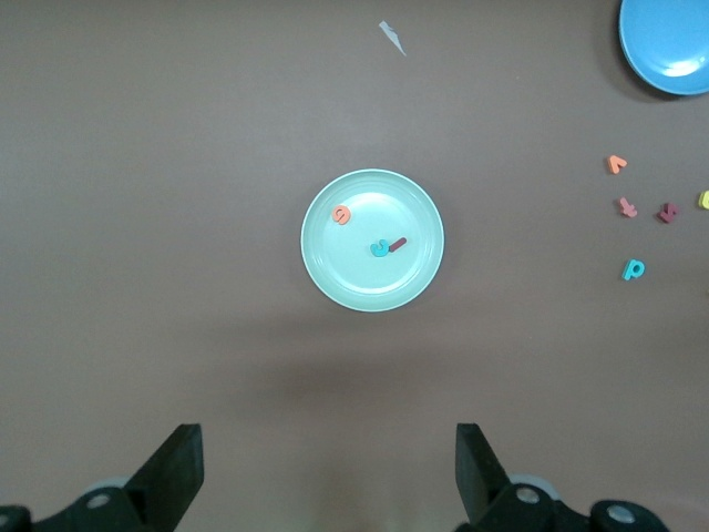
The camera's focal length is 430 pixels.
<question>Give your best guess for how wide the green plate at (390, 207) is. Use centimetres. Return JSON.</question>
<answer>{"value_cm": 19.6}</answer>
<question>What distance is the green plate at (390, 207) from the camera at in centimetres? Return JSON.</question>
<answer>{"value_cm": 60.9}</answer>
